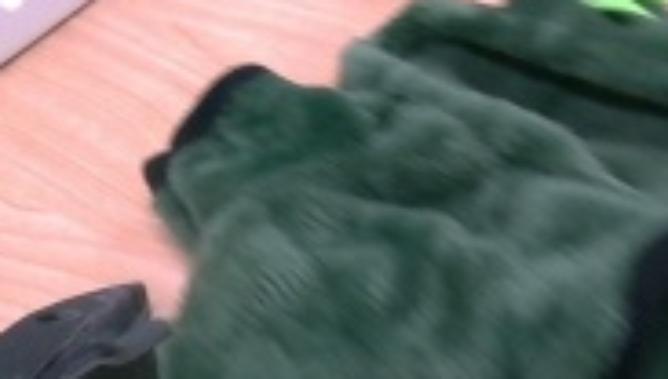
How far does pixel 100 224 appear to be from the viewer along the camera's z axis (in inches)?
10.68

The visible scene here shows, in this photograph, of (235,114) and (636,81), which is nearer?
(636,81)

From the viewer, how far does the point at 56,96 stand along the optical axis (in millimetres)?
328

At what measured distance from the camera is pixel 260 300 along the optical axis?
20.2cm

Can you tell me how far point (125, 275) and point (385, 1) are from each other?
147 millimetres

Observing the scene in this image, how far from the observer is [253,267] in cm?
20.8

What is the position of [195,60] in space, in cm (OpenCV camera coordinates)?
(-5.1, -4.9, 32.4)

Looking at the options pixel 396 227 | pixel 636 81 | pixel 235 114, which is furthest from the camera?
pixel 235 114

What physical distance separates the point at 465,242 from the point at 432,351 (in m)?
0.029

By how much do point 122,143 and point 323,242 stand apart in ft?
0.387

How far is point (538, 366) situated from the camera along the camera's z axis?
167 millimetres

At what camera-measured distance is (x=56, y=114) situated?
12.57 inches

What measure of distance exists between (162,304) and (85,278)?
31 mm

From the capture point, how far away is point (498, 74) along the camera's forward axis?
25.1cm

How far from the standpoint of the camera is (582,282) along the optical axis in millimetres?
170

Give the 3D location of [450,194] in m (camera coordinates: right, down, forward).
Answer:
(0.031, 0.001, 0.210)

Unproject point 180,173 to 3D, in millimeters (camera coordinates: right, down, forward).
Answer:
(-43, -4, 247)

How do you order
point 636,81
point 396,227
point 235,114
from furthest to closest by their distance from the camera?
point 235,114
point 636,81
point 396,227

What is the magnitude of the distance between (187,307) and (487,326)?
8.1 cm

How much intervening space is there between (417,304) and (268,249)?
0.044m

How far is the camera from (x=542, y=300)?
0.173 metres

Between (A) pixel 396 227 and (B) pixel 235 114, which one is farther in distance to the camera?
(B) pixel 235 114
